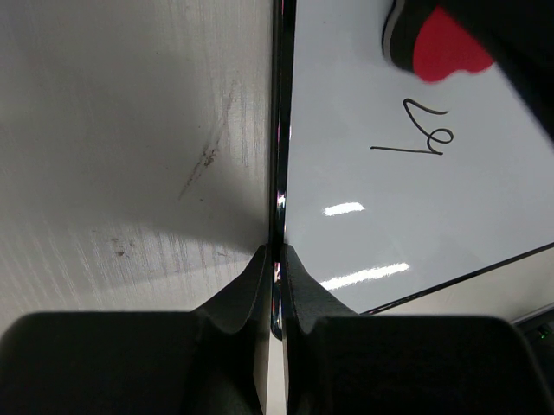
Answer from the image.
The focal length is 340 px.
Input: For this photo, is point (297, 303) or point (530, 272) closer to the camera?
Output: point (297, 303)
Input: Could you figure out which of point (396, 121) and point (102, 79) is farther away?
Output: point (396, 121)
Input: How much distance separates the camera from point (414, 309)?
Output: 9.7 inches
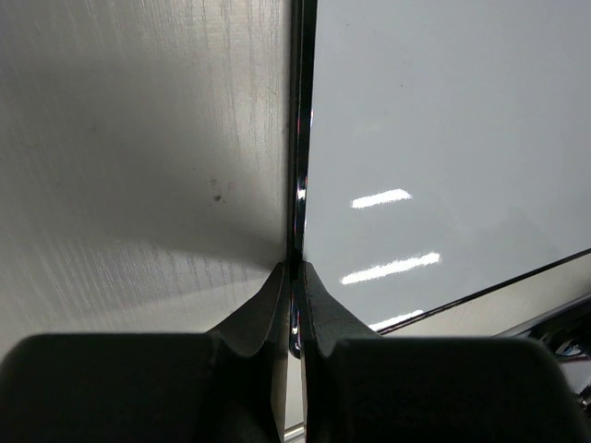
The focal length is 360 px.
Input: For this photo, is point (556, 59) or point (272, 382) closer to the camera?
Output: point (272, 382)
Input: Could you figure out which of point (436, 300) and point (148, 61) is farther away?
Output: point (436, 300)
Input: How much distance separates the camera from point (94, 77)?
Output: 3.3 inches
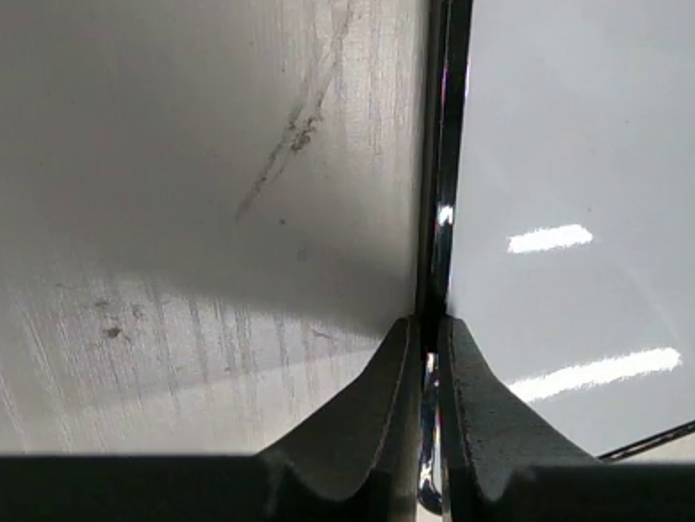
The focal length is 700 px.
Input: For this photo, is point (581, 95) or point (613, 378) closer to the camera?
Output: point (581, 95)
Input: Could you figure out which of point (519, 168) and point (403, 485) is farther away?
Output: point (519, 168)
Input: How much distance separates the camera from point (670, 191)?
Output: 5.6 inches
